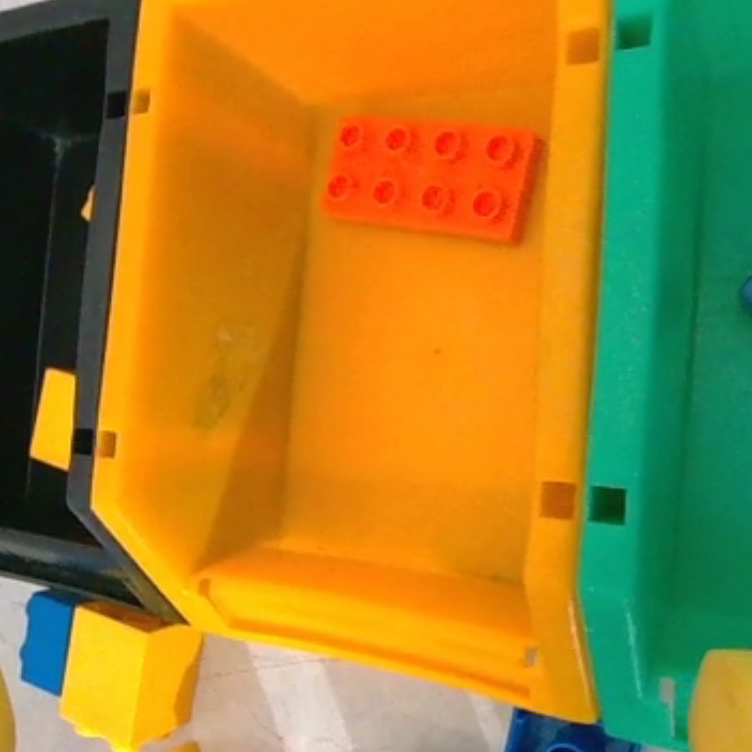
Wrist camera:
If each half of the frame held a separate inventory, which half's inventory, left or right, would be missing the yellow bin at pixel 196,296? Right
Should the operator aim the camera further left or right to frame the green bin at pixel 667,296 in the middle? Right
